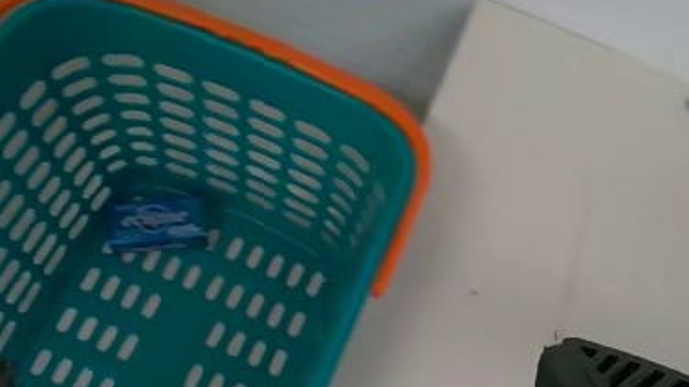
Q1. Work out how long the blue box is.
A1. around 83 millimeters

